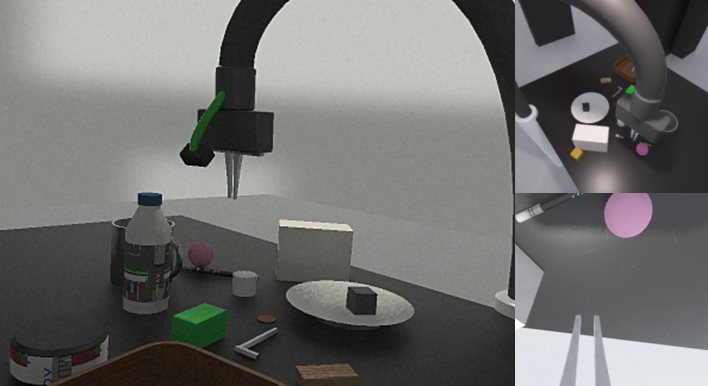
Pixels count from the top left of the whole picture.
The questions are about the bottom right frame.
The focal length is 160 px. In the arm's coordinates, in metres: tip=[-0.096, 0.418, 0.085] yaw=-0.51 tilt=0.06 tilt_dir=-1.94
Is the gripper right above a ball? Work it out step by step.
Ball: at (628, 213)
Spot straight below the gripper: (589, 235)
Offset right in the image ≈ 0.031 m
Offset up in the image ≈ 0.037 m
Image right, in the arm's axes = (cos(yaw), sin(yaw)) = (cos(-0.51), sin(-0.51)) = (0.873, -0.488)
Image up, in the arm's axes = (-sin(yaw), cos(yaw)) = (0.488, 0.873)
Move = offset right * image right + offset up * image up = 0.031 * (0.873, -0.488) + 0.037 * (0.488, 0.873) = (0.045, 0.017) m
New position = tip + move = (-0.096, 0.418) + (0.045, 0.017) = (-0.051, 0.435) m
Distance to move = sqrt(0.045^2 + 0.017^2) = 0.048 m
Lined up (within 0.02 m)? 0.048 >= 0.02, so no
